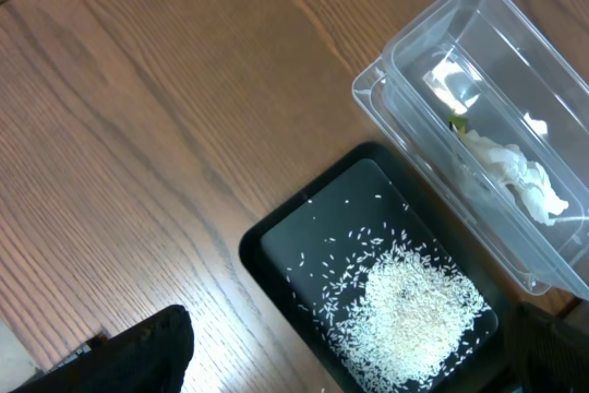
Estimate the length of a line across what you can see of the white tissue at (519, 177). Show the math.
Actual size ≈ 13.5 cm
Edges: (468, 132), (561, 213)
Size in the image = √((561 − 468)² + (213 − 132)²) = 123 px
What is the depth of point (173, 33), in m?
0.400
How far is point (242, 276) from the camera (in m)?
0.382
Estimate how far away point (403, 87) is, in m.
0.324
